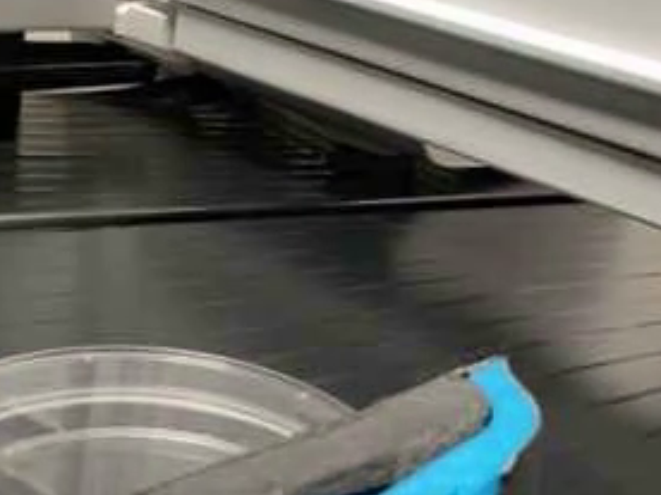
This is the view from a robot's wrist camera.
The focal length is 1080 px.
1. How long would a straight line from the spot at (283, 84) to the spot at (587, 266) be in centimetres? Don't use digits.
Fourteen centimetres.
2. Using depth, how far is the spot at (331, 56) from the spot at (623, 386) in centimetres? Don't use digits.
Eighteen centimetres.
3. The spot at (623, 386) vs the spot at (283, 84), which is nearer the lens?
The spot at (623, 386).
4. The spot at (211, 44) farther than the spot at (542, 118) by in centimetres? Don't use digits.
Eleven centimetres.
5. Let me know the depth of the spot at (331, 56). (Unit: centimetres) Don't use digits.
Forty-two centimetres.
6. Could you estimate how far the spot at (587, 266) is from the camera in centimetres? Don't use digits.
Forty centimetres.
